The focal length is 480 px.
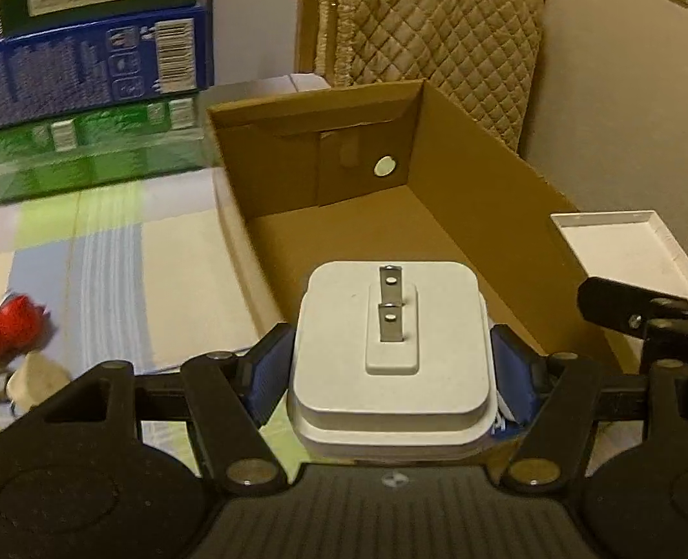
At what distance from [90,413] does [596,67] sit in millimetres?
917

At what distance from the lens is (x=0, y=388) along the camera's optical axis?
312mm

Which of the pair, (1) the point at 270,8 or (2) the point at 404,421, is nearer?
(2) the point at 404,421

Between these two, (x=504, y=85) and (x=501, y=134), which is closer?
(x=504, y=85)

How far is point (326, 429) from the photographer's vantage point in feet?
0.41

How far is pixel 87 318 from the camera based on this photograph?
37.7 cm

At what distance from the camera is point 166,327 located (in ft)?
1.25

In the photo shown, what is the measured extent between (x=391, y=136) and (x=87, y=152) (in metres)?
0.32

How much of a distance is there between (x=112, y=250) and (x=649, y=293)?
0.44 metres

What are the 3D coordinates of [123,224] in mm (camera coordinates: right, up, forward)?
(-227, 50, 456)

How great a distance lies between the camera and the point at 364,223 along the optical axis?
48.0cm

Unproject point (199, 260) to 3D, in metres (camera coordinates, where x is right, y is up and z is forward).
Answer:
(-0.134, 0.015, 0.434)

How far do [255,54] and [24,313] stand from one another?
0.77 m

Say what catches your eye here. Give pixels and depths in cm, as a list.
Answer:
- checked tablecloth (101, 273): 41.2 cm
- white plug adapter (389, 354): 12.8 cm
- open cardboard box (457, 221): 45.5 cm

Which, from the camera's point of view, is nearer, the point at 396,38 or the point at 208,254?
the point at 208,254

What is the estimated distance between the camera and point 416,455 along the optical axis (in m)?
0.12

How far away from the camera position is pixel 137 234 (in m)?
0.45

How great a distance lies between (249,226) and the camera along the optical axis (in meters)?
0.46
